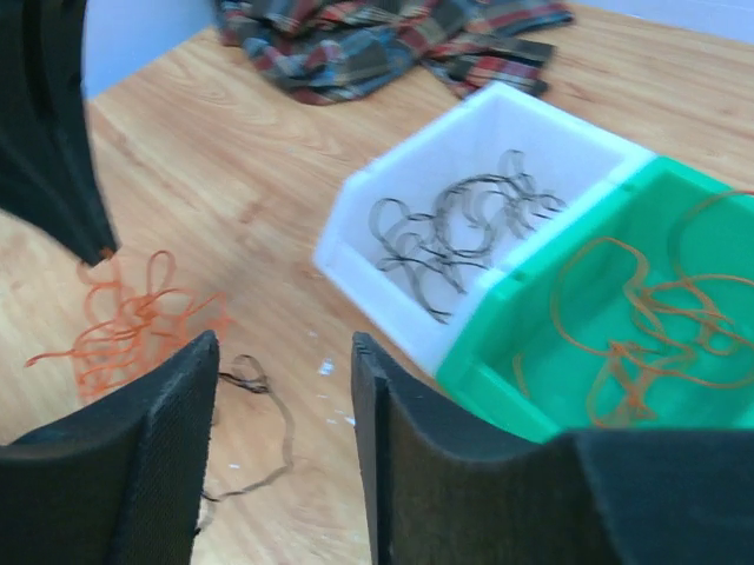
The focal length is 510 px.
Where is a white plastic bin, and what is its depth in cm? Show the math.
Location: (580, 159)
Opposite edges: (359, 306), (560, 109)
Size in the image = √((560 - 359)² + (306 - 109)²) = 281 px
True size ≈ 18.6 cm
Depth = focal length · true size / size in the image = 510 · 18.6 / 281 = 33.8 cm
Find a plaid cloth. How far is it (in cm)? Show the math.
Location: (330, 47)
Opposite edges: (245, 52), (551, 52)
Size in the image = 551 - 245 = 306 px
True size ≈ 31.0 cm
Depth = focal length · true size / size in the image = 510 · 31.0 / 306 = 51.7 cm
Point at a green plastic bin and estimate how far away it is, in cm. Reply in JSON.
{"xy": [746, 240], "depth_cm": 27.0}
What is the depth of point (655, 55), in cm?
46.2
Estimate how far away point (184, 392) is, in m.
0.105
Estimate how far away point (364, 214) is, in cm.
34.7
